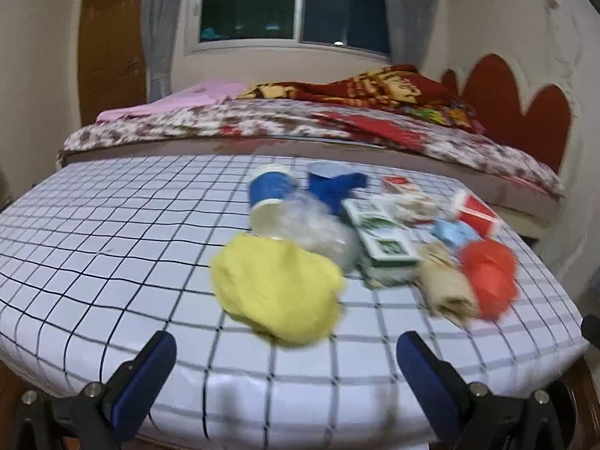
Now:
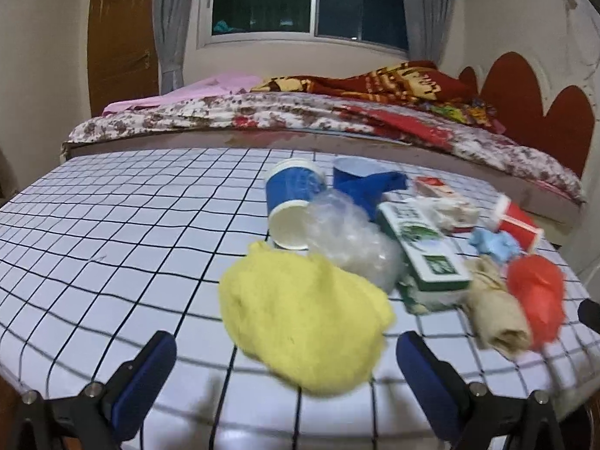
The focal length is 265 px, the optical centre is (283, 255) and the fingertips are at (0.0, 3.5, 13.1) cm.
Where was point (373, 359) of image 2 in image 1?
[330, 318]
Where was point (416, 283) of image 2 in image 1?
[371, 262]
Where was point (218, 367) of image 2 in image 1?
[209, 328]
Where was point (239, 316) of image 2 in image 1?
[226, 284]
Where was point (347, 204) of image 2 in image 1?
[312, 201]
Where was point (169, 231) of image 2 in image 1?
[166, 228]
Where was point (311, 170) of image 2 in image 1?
[286, 173]
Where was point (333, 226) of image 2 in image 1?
[300, 218]
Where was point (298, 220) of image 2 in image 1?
[273, 214]
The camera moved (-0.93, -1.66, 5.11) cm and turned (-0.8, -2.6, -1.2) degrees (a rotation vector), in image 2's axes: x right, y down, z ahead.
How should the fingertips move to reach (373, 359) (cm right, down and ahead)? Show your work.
Match in image 1: (330, 318)
Lens distortion: too large to triangulate
Depth by eye ≈ 14.3 cm
Right of the camera ≈ 5.4 cm
Down from the camera ≈ 6.2 cm
From the fingertips = (right, down, depth) − fingertips = (5.4, 6.2, 14.3) − (0.0, 3.5, 13.1) = (5.4, 2.7, 1.2) cm
If I closed now, would that point be between the fingertips? no
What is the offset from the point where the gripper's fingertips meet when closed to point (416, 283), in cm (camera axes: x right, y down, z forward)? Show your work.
Match in image 1: (371, 262)
Lens distortion: too large to triangulate
Depth by eye ≈ 17.9 cm
Right of the camera ≈ 9.9 cm
Down from the camera ≈ 2.0 cm
From the fingertips = (right, down, depth) − fingertips = (9.9, 2.0, 17.9) − (0.0, 3.5, 13.1) = (9.9, -1.5, 4.8) cm
If I closed now, would that point be between the fingertips? no
